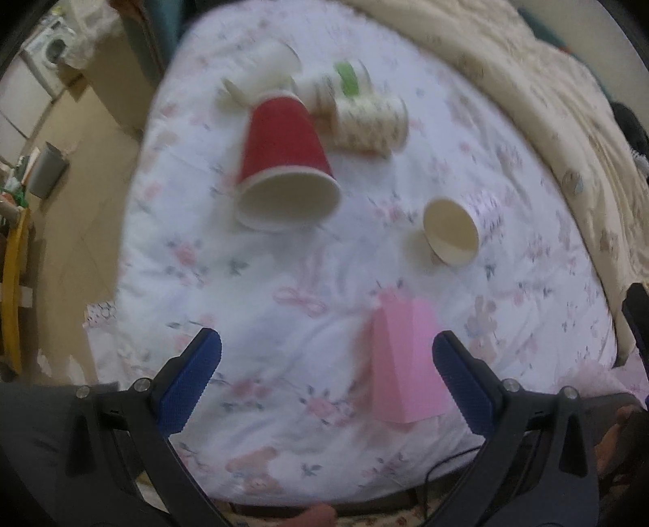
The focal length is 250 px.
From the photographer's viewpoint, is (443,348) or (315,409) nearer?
(443,348)

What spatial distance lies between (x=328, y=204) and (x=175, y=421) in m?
0.186

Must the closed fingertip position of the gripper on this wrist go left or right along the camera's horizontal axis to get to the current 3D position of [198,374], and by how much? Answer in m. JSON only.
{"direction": "left", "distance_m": 0.051}

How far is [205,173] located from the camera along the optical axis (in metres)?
0.230

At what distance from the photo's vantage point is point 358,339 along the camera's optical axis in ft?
0.720

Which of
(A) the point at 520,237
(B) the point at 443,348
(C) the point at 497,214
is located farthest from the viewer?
(A) the point at 520,237

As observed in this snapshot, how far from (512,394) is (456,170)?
0.304 metres

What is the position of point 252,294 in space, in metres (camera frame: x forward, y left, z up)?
(0.213, 0.066, -0.031)

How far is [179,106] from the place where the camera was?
239 mm

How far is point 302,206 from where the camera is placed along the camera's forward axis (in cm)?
21.1

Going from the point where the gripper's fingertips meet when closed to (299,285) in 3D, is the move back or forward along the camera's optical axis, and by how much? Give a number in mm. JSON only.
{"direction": "forward", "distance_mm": 92}

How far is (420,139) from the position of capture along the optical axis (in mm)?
288

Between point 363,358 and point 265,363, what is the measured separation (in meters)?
0.088

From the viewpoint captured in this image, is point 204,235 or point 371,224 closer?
point 204,235

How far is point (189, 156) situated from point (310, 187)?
0.505ft

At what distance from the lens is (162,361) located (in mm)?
169

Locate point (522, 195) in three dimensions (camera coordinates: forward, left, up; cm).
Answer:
(28.9, -30.3, 10.1)

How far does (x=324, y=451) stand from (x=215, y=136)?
1.137 feet

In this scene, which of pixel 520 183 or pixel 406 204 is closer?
pixel 406 204

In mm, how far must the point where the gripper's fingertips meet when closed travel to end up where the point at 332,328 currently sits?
92

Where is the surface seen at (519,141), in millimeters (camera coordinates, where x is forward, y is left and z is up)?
(311, -350, 215)

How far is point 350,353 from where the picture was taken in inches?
8.43

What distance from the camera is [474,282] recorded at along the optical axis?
25.0 cm

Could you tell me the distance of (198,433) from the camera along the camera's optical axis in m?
0.162

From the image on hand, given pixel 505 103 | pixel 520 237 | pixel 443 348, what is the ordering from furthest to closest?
1. pixel 505 103
2. pixel 520 237
3. pixel 443 348

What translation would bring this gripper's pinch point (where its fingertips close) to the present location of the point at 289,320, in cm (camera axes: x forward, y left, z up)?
(8.2, 3.2, -1.7)

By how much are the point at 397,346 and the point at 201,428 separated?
0.187m
